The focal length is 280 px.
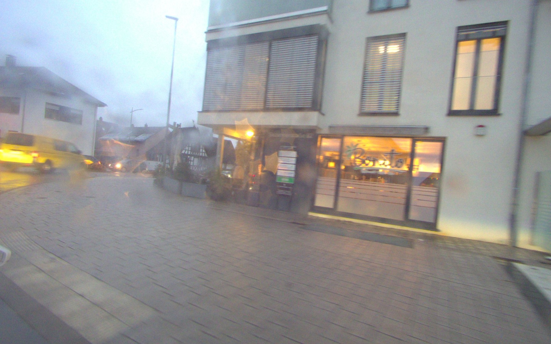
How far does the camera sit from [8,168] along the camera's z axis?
14.5m

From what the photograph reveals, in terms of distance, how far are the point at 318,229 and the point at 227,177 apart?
15.6 ft

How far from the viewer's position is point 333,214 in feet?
31.1

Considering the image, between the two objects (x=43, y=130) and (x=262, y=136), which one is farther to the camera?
(x=43, y=130)

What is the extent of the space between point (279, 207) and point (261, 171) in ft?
4.83

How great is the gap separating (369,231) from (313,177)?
8.20ft

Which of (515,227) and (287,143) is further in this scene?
(287,143)

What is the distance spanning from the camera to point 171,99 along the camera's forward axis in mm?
14518

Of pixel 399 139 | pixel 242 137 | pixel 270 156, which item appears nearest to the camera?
pixel 399 139

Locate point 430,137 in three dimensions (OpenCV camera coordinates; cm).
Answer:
(457, -120, 843)

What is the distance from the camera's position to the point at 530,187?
7.28 meters

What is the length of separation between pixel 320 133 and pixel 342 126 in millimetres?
836

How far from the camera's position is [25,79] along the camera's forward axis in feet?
98.2

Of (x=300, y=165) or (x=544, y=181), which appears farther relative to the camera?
(x=300, y=165)

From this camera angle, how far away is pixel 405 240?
704 cm

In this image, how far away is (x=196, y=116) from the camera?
11.0 meters

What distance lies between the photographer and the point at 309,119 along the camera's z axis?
9254 mm

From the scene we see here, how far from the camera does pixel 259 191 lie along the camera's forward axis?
35.2 feet

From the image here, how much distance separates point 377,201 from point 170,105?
11064 mm

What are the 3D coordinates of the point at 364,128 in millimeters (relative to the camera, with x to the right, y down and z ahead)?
(2765, -1539, 8888)

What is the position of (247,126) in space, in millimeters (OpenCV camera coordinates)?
(-1080, -1913, 10583)

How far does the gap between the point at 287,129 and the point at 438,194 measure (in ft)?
17.1

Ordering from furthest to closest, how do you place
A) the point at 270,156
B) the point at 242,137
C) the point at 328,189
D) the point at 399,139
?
1. the point at 242,137
2. the point at 270,156
3. the point at 328,189
4. the point at 399,139
